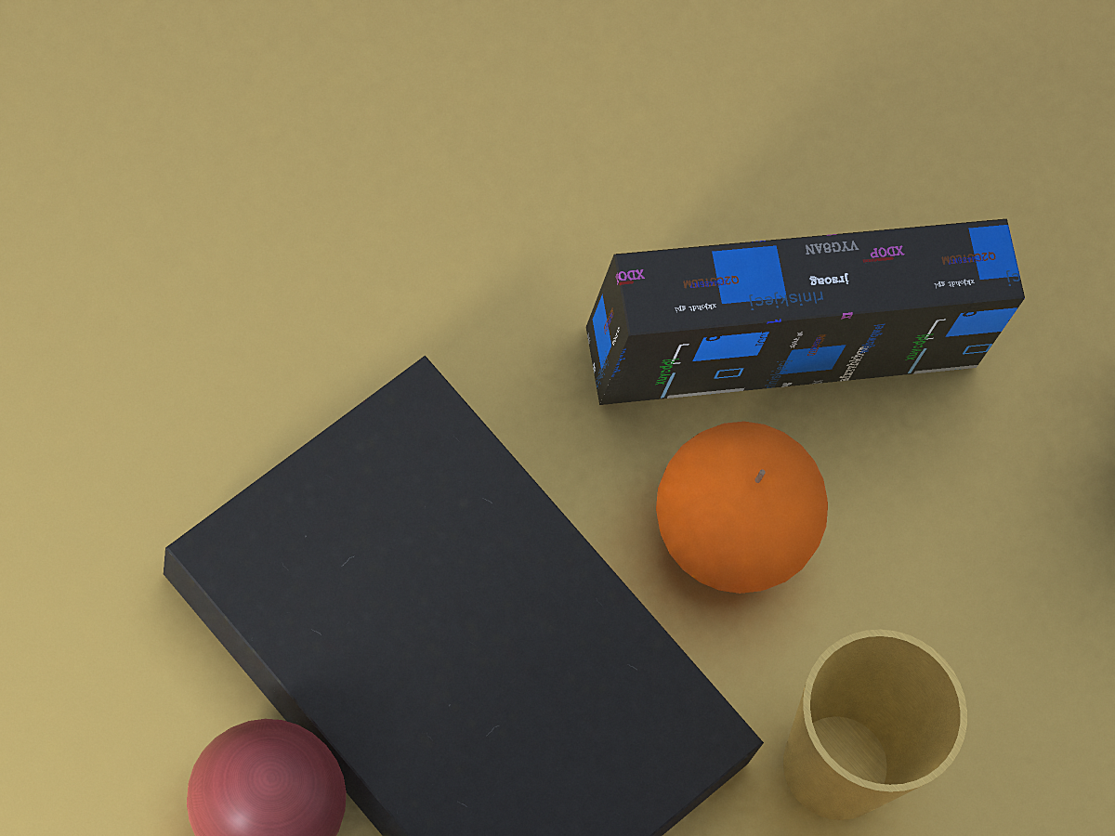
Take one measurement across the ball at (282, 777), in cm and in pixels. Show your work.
Actual span ≈ 6.3 cm
Edges: (190, 777), (343, 777)
Apparent span = 343 - 190 = 153 px
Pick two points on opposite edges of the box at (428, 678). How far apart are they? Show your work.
Actual span ≈ 14.7 cm
Edges: (335, 757), (589, 544)
Apparent span = √((589 - 335)² + (757 - 544)²) = 331 px
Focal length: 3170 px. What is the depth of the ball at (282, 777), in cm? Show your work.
Depth = focal length · actual span / apparent span = 3170 · 6.3 / 153 = 130.5 cm
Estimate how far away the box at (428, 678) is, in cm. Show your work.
Depth = focal length · actual span / apparent span = 3170 · 14.7 / 331 = 140.8 cm
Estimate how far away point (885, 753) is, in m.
1.41
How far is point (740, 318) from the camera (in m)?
1.39
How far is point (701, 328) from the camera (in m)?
1.38
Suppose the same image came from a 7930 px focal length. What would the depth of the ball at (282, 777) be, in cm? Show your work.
Depth = focal length · actual span / apparent span = 7930 · 6.3 / 153 = 326.5 cm
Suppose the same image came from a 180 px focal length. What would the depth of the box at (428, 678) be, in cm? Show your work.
Depth = focal length · actual span / apparent span = 180 · 14.7 / 331 = 8.0 cm
